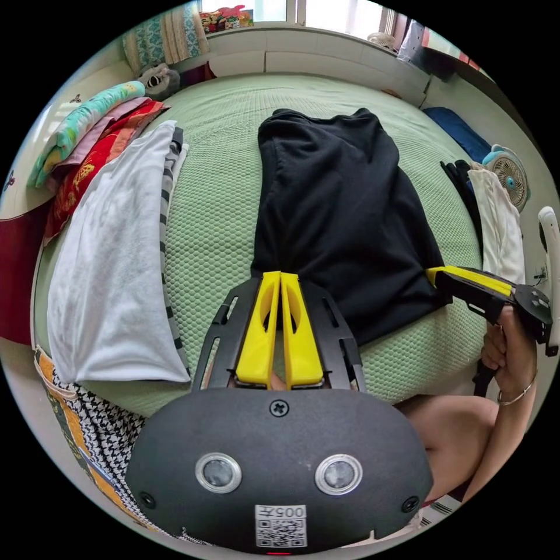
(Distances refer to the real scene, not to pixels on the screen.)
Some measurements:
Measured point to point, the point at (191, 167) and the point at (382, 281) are 13.3in apart.
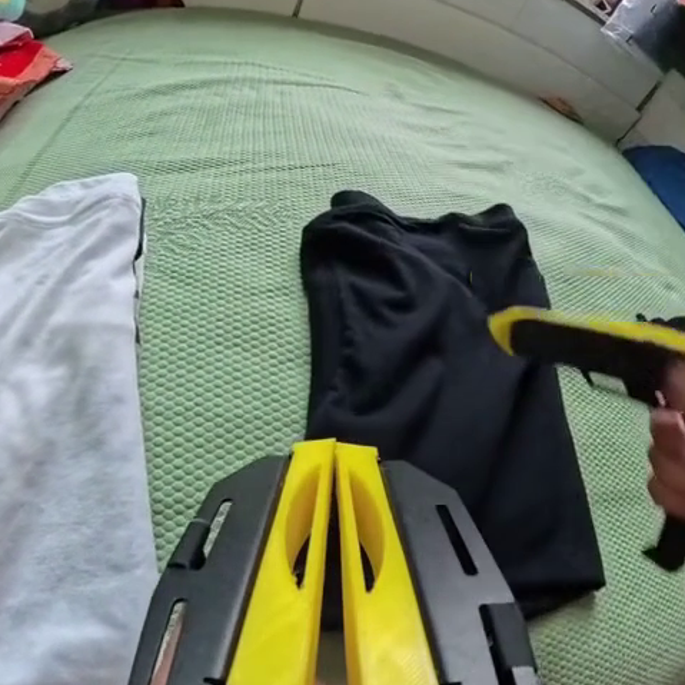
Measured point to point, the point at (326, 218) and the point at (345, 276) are 3.0in apart.
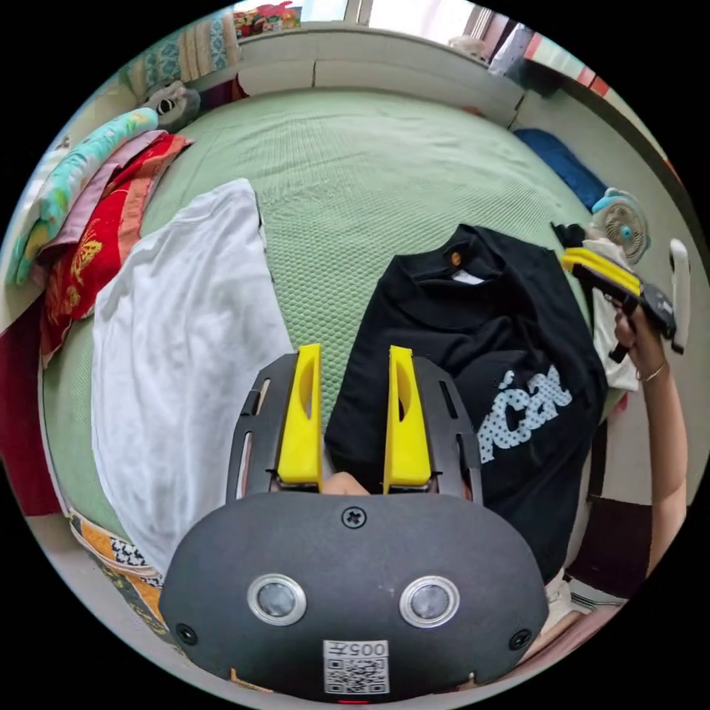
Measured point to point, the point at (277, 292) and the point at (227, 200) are 4.7in apart.
